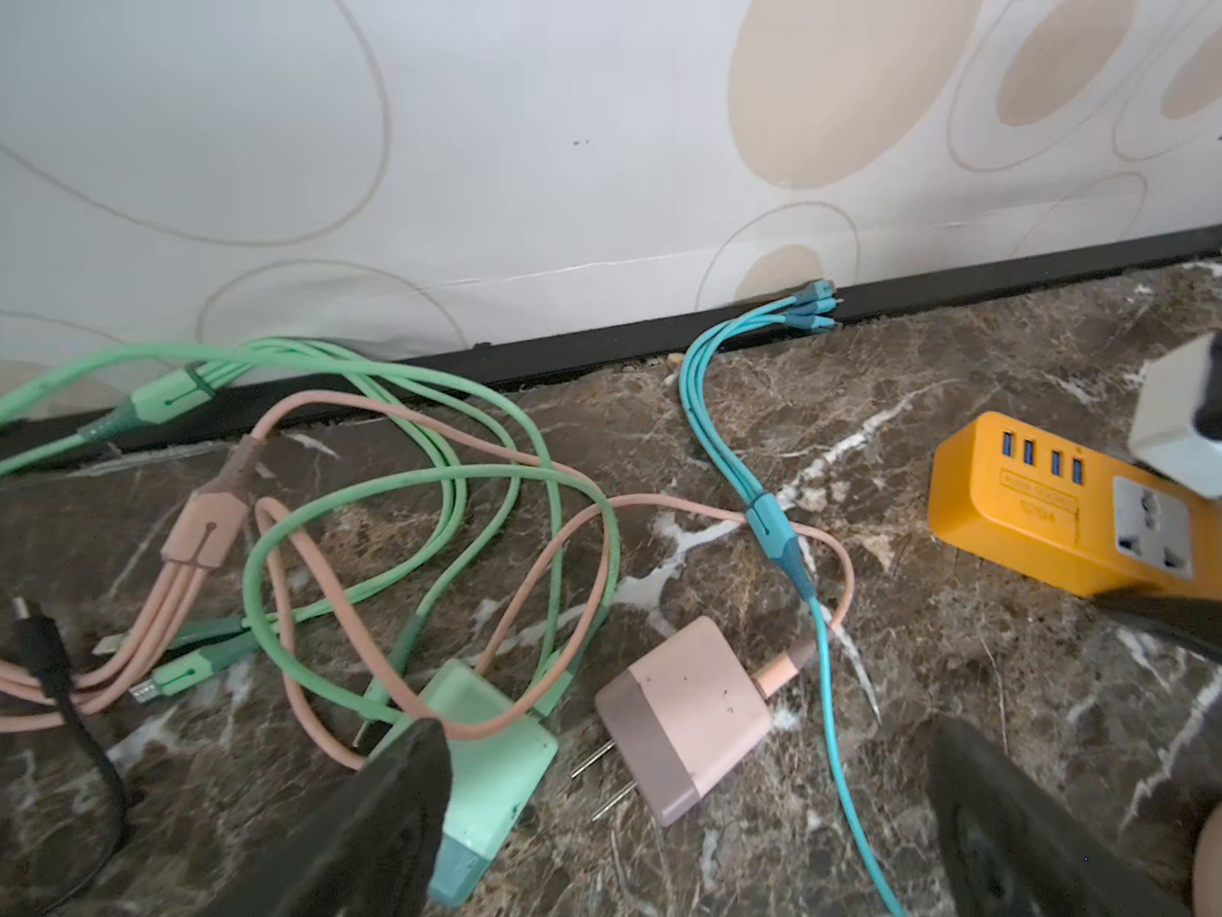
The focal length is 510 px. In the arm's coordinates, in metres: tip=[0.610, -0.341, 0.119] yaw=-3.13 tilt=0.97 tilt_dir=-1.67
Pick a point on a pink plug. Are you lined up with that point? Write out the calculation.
Pink plug: pixel (684, 715)
Where the gripper would land if lowered vertically: (645, 757)
Error right in the picture ≈ 0.012 m
Error up in the picture ≈ 0.010 m
Picture right, in the arm's axes = (cos(yaw), sin(yaw)) = (cos(-3.13), sin(-3.13)) = (-1.000, -0.012)
Picture up, in the arm's axes = (-sin(yaw), cos(yaw)) = (0.012, -1.000)
Move = error right × picture right + error up × picture up = 0.012 × (-1.000, -0.012) + 0.010 × (0.012, -1.000) = (-0.012, -0.010) m
Goal = tip + move = (0.610, -0.341) + (-0.012, -0.010) = (0.598, -0.351) m
Length of the move = √((-0.012)² + (-0.010)²) = 0.016 m
Lined up (within 0.02 m)? 0.016 < 0.02, so yes
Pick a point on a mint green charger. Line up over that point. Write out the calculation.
Mint green charger: pixel (486, 763)
Where the gripper would land if lowered vertically: (645, 757)
Error right in the picture ≈ -0.045 m
Error up in the picture ≈ -0.001 m
Picture right, in the arm's axes = (cos(yaw), sin(yaw)) = (cos(-3.13), sin(-3.13)) = (-1.000, -0.012)
Picture up, in the arm's axes = (-sin(yaw), cos(yaw)) = (0.012, -1.000)
Move = error right × picture right + error up × picture up = -0.045 × (-1.000, -0.012) + (-0.001) × (0.012, -1.000) = (0.045, 0.002) m
Goal = tip + move = (0.610, -0.341) + (0.045, 0.002) = (0.655, -0.339) m
Length of the move = √(0.045² + 0.002²) = 0.045 m
Lined up before moving (within 0.02 m)? 0.045 ≥ 0.02, so no
